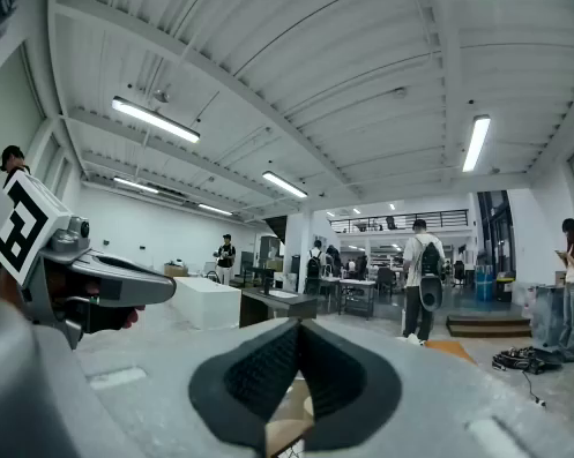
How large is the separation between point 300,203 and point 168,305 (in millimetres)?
4180

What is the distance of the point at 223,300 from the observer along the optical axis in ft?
8.498

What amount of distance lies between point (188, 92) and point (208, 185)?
287.5 centimetres

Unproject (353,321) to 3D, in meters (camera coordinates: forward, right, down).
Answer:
(3.085, 1.318, 1.847)

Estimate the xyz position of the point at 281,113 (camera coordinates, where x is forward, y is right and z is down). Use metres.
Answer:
(1.971, -0.087, -1.448)

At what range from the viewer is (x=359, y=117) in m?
1.831

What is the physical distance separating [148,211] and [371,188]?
6.360 meters

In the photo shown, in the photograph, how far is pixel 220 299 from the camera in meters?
2.554

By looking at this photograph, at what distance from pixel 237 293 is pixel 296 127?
106.47 inches

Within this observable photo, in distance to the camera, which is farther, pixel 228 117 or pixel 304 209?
pixel 304 209

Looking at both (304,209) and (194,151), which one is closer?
(194,151)

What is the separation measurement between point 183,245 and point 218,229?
1.340 m

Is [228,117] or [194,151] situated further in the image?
[194,151]

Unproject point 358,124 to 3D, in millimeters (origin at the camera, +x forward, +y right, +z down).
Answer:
(1952, 904, -1362)

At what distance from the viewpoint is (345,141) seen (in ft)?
7.619

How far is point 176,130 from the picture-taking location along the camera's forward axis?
1845 millimetres

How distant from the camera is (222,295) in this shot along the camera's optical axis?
2587 mm

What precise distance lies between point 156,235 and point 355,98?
6060 millimetres

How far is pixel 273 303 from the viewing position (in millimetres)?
1675

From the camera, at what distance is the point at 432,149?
2.040 m

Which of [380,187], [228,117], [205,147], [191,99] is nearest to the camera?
[191,99]

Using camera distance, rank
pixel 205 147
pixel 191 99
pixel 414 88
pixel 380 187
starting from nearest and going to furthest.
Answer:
pixel 414 88, pixel 191 99, pixel 205 147, pixel 380 187

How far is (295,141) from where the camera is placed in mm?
2205
